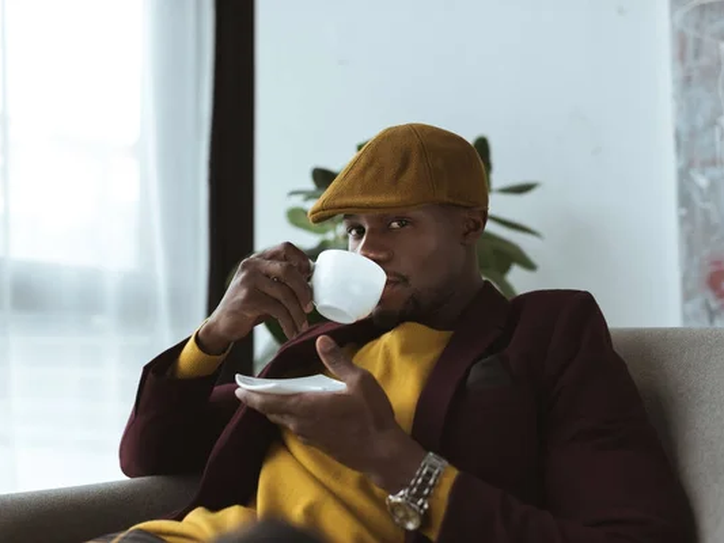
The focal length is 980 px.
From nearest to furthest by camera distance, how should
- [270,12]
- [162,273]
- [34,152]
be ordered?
[34,152] < [162,273] < [270,12]

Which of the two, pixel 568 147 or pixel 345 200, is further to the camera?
pixel 568 147

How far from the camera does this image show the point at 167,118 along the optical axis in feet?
8.90

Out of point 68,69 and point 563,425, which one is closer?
point 563,425

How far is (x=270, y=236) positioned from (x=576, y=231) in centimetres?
98

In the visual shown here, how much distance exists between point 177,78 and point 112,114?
1.05 ft

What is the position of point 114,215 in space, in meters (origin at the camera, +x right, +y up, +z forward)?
(-0.63, 0.14, 2.50)

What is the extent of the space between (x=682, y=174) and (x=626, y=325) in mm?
420

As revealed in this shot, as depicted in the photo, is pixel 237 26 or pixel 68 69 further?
pixel 237 26

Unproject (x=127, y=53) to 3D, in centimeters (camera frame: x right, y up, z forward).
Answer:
(-61, 57, 255)

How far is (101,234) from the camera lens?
2.45 metres

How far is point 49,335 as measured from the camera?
7.54 feet

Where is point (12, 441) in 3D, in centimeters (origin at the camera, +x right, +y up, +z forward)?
(-77, -38, 217)

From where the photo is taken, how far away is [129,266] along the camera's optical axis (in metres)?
2.57

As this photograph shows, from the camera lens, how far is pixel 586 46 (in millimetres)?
2728

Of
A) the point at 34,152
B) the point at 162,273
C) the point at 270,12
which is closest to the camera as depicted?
the point at 34,152

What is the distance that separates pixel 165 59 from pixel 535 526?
1.99 m

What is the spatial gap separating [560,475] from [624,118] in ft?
5.63

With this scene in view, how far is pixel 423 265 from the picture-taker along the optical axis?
1348mm

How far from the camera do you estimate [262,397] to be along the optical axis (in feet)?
3.65

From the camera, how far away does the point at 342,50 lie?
10.2 feet

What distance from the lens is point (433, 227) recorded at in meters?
1.34

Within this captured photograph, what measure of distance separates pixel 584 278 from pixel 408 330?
1487 mm
